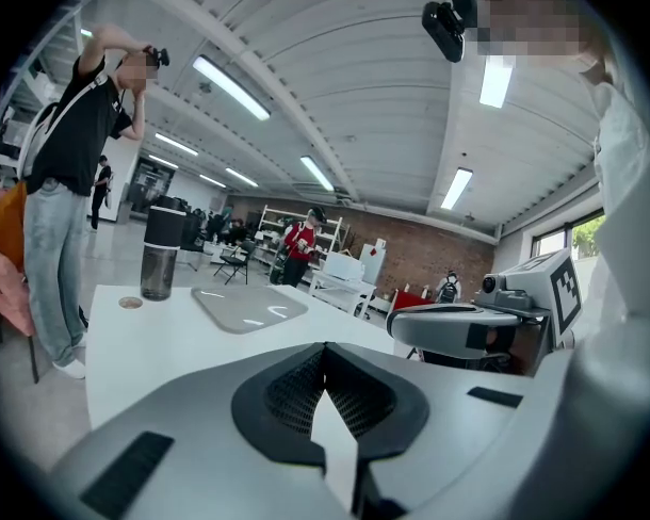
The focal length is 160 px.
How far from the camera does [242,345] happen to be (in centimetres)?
29.7

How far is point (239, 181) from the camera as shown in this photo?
5156 millimetres

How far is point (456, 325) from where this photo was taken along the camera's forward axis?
9.0cm

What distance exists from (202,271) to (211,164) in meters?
4.178

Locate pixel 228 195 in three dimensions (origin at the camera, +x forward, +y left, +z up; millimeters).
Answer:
(5726, 3889, 2611)

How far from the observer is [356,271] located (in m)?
1.797

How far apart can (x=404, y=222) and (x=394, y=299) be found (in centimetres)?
205.2

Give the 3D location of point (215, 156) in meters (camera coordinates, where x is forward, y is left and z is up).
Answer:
(4.003, 3.428, 3.272)

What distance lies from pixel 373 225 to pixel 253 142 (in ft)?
12.070

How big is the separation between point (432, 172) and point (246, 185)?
5.800 metres

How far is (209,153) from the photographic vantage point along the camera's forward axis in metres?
3.863

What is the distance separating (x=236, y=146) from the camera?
120.48 inches

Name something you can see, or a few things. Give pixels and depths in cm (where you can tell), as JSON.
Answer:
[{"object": "flat grey rectangular dish", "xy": [247, 307], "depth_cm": 46.8}, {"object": "dark lidded cup", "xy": [162, 254]}]

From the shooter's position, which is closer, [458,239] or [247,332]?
[247,332]

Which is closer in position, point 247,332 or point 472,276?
point 247,332

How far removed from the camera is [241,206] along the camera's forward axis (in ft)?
18.618

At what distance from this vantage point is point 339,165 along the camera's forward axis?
122.44 inches

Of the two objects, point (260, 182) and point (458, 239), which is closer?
point (458, 239)
